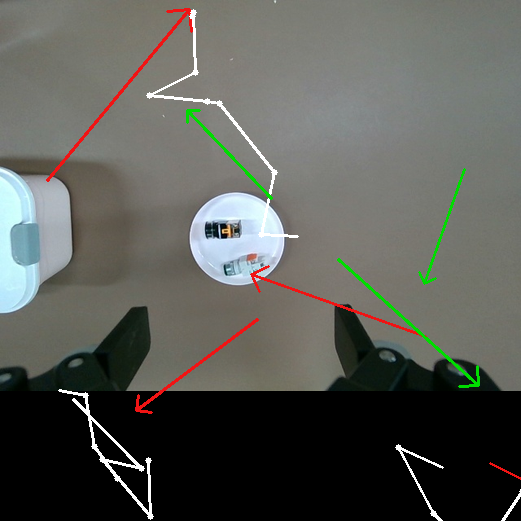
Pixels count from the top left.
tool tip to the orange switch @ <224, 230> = 42.3 cm.
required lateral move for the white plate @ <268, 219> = Right.
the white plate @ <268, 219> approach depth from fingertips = 44.7 cm.
